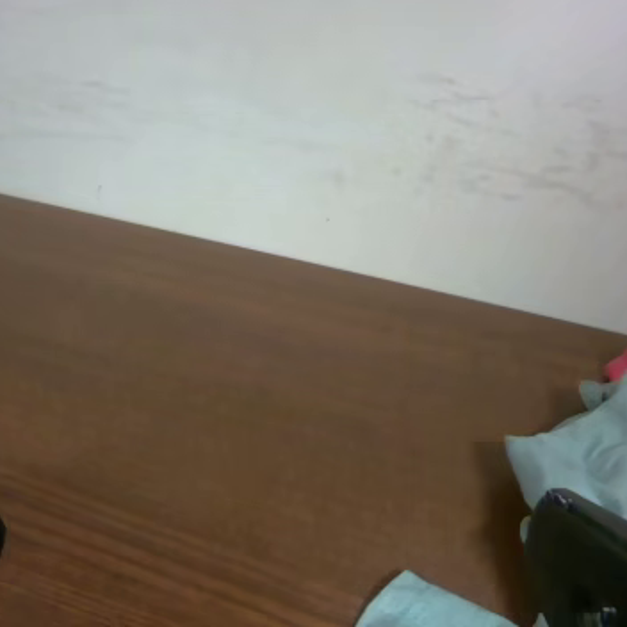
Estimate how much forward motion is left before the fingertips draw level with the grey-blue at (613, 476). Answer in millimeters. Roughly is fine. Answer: 195
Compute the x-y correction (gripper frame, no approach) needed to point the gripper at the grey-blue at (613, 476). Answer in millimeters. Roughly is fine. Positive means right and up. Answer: [206, -161]
